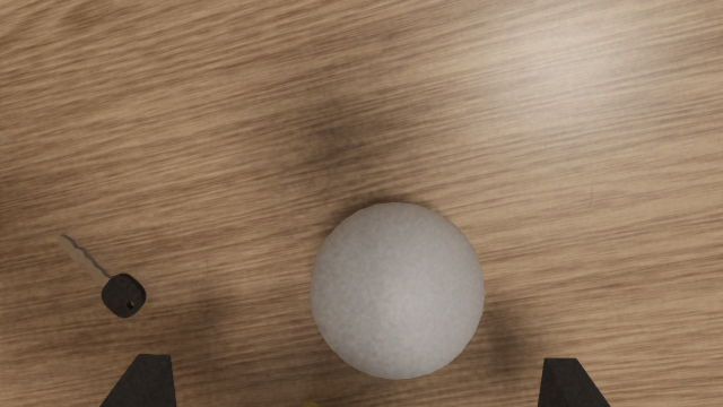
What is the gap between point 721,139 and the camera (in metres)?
0.214

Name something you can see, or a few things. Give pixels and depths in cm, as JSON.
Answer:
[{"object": "key", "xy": [112, 286], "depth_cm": 26.7}, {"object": "ball", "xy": [397, 291], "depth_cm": 17.9}]

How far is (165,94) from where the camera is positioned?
0.249 meters

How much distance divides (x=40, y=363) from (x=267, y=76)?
7.64 inches

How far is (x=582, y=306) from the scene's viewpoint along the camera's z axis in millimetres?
235

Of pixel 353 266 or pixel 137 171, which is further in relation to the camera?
pixel 137 171

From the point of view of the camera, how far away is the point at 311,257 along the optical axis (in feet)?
0.825

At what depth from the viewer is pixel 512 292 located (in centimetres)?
23.9

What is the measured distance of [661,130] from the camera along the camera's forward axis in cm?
21.7

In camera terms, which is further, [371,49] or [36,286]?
[36,286]

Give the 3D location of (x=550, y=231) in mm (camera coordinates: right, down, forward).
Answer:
(80, 12, 231)

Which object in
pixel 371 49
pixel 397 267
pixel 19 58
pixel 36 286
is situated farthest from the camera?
pixel 36 286

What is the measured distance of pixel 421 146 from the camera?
0.767 feet

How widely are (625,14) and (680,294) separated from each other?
4.55 inches

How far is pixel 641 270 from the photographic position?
228 millimetres

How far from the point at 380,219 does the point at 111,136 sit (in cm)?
14.3

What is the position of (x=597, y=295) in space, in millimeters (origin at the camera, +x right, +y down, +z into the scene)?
(100, 39, 233)

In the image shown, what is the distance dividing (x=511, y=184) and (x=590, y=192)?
0.032 m
